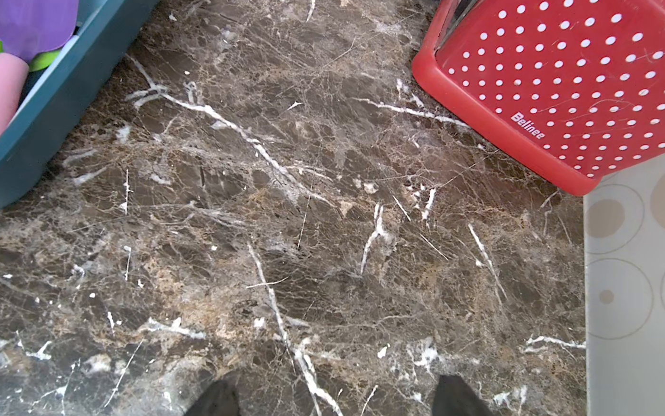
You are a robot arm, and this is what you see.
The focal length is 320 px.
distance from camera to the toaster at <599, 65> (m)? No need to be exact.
0.28 meters

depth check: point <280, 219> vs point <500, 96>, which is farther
Point <500, 96>

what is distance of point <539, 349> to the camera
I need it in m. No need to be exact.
0.34 meters

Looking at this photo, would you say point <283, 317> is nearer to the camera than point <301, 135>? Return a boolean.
True

